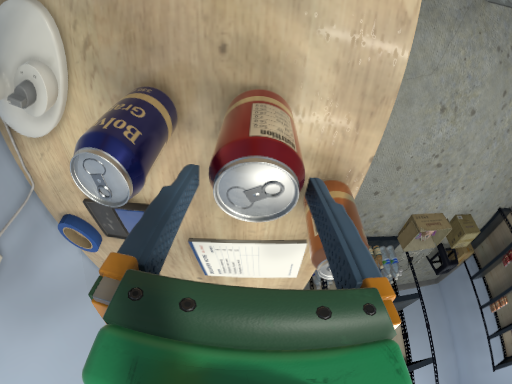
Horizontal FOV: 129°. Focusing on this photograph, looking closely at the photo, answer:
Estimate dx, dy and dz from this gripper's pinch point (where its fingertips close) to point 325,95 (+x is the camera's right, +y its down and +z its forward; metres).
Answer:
(0.071, -0.087, 0.036)

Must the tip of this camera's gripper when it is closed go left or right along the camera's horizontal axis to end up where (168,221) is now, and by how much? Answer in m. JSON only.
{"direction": "left", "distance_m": 0.040}

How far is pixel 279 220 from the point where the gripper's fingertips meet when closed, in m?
0.190

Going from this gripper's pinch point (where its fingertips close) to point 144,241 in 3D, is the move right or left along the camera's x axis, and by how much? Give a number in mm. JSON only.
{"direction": "left", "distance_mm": 44}

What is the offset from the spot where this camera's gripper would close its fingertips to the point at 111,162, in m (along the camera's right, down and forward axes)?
(-0.092, -0.011, -0.042)

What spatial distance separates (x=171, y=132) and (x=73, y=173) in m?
0.101

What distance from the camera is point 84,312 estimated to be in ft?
1.548

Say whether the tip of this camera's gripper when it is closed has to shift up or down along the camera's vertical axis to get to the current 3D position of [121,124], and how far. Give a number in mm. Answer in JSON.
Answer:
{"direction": "up", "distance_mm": 40}

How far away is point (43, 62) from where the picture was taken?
141 millimetres

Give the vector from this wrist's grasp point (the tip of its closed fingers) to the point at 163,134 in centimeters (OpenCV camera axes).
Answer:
(-7.8, -4.2, 1.4)

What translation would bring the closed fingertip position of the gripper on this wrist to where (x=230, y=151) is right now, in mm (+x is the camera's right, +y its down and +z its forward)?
(-13, -16, -36)

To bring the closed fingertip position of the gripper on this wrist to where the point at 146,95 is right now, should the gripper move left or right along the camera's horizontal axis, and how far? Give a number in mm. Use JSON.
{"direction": "left", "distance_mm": 96}

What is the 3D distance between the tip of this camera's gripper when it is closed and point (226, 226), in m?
0.209

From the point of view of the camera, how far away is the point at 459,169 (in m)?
1.269

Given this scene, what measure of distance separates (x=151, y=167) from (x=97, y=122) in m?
0.058

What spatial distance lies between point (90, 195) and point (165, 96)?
0.372 ft

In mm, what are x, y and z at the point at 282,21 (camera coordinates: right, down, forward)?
(23, -146, 156)

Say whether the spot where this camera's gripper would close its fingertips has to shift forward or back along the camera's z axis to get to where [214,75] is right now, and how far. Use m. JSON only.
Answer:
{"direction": "forward", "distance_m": 0.026}

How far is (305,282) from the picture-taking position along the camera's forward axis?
20.71 inches

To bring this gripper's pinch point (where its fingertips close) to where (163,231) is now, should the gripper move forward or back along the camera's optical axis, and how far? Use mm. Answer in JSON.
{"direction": "back", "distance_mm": 73}
